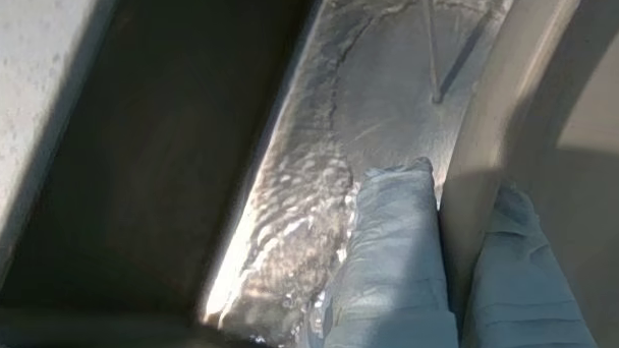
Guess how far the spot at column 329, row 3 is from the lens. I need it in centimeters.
around 57.3cm
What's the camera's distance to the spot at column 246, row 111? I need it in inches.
around 20.6in
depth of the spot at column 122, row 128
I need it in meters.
around 0.398m
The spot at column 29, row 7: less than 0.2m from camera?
nope
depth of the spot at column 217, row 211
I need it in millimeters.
around 517mm
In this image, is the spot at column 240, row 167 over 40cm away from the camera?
yep
